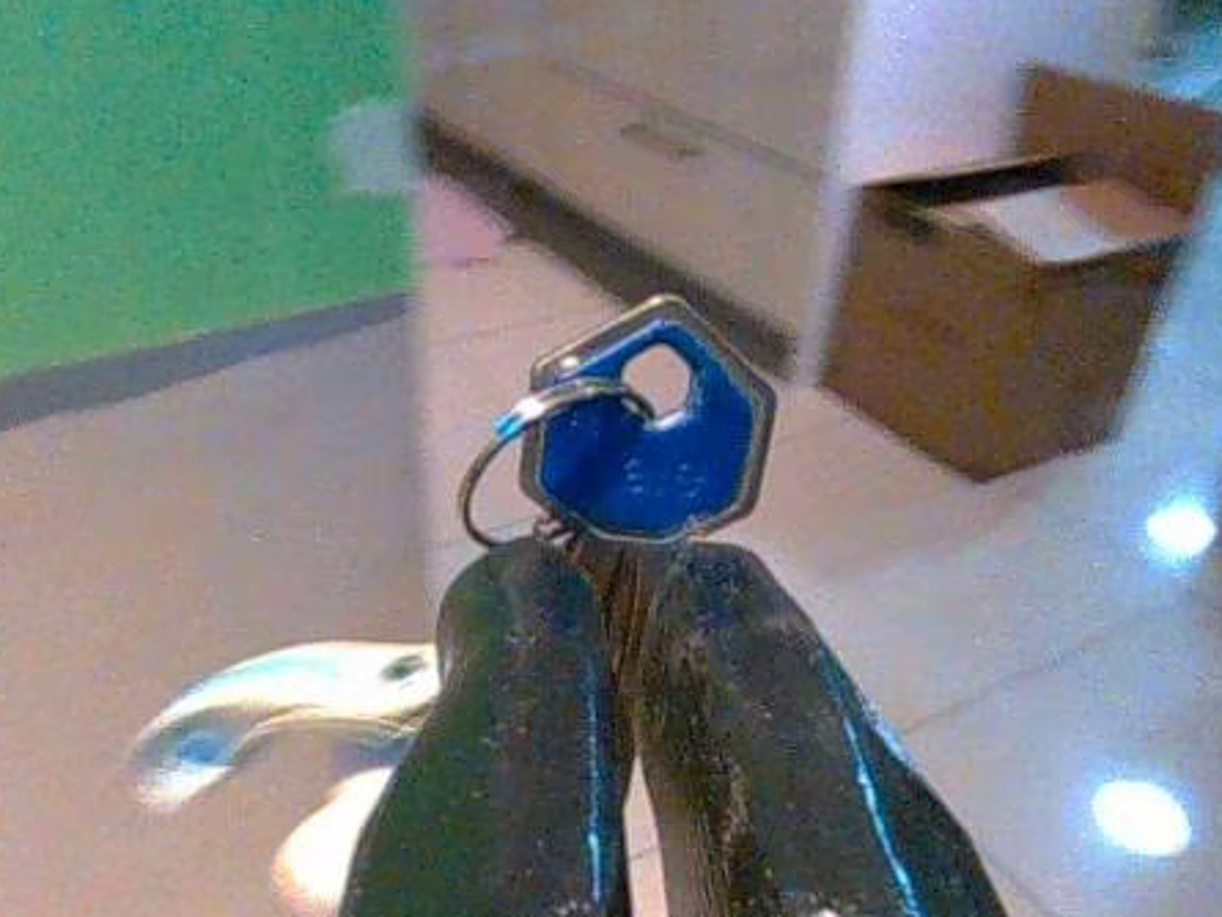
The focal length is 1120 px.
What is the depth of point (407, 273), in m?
0.582
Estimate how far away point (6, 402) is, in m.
0.519
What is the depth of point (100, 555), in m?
0.588
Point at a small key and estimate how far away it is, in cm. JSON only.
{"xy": [621, 473], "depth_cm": 10.5}
